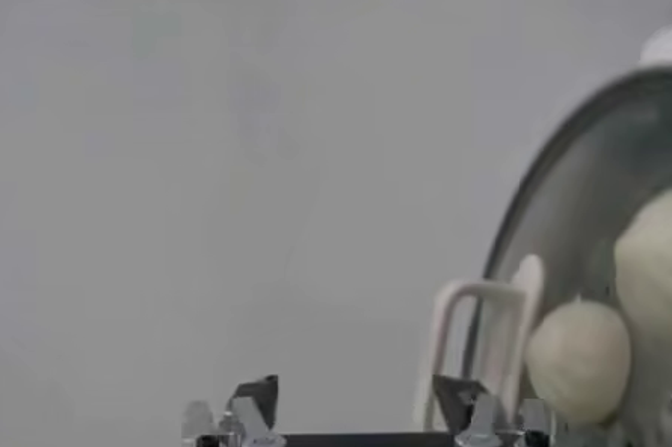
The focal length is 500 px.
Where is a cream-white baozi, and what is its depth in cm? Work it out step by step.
Position in the image: (579, 348)
Edges: (578, 302), (578, 422)
Apparent size = 422 - 302 = 120 px
Actual size ≈ 7.4 cm
Distance from the camera = focal length × actual size / apparent size = 500 × 7.4 / 120 = 30.8 cm
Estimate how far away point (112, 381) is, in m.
0.594
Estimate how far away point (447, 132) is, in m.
0.558
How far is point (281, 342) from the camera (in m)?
0.583
